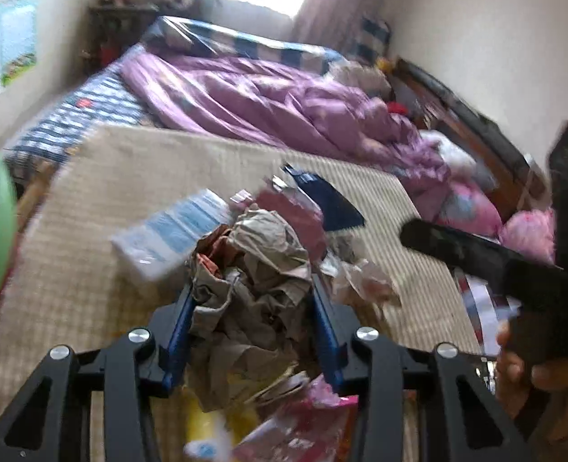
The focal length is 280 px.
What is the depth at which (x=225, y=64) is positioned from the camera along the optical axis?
4.431 ft

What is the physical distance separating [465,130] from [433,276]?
1479mm

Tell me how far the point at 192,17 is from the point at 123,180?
103.26 inches

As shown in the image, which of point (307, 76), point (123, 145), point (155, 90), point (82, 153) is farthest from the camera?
point (307, 76)

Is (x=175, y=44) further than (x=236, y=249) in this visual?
Yes

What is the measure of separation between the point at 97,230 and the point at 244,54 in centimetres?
164.3

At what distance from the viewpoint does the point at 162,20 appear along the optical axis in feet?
3.883

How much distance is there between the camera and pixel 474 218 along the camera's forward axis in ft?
3.323

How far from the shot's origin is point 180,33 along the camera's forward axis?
4.038 feet

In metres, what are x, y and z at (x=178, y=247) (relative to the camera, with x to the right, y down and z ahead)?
(-0.079, 0.013, 0.201)

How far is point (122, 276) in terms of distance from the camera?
20.3 centimetres

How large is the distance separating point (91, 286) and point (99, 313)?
0.082 feet

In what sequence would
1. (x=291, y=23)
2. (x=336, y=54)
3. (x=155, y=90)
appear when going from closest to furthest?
(x=155, y=90) → (x=336, y=54) → (x=291, y=23)

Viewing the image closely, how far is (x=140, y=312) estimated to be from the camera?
192 millimetres

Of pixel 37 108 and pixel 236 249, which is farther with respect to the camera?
pixel 37 108

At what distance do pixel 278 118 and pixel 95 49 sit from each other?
2236 millimetres

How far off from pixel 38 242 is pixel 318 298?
245mm

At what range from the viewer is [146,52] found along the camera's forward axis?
3.930ft

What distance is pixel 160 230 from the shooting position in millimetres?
203

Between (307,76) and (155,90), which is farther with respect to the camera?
(307,76)

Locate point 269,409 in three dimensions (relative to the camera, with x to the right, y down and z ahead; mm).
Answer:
(-6, 116, 155)

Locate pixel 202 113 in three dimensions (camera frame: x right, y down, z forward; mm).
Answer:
(-309, -456, 977)

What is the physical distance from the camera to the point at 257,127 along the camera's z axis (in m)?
1.059
